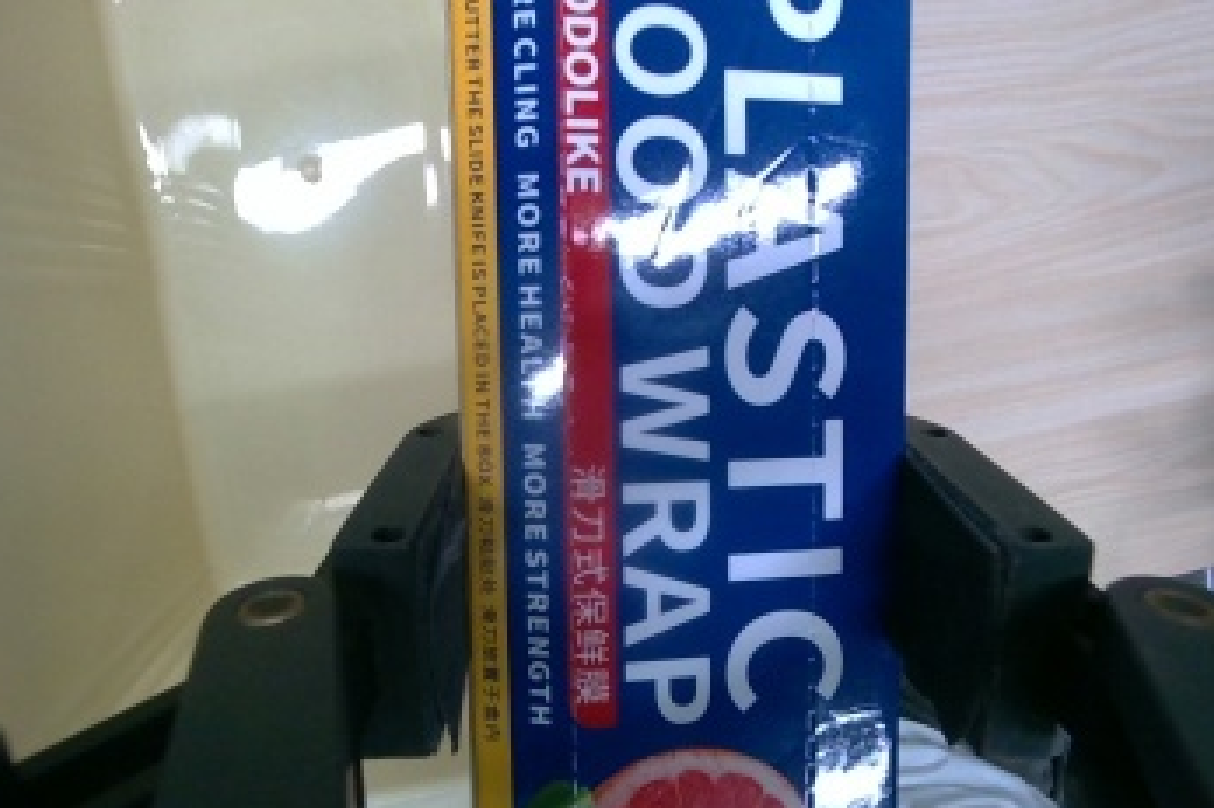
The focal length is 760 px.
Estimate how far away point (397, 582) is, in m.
0.070
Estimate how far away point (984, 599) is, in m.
0.072
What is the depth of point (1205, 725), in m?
0.051
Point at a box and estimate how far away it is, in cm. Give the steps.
Position in the image: (683, 131)
Endpoints: (467, 419), (900, 419)
Span in pixels = 900 - 467 = 433 px
True span ≈ 5.0 cm
Distance from the camera = focal length * true span / span in pixels = 760 * 5.0 / 433 = 8.8 cm
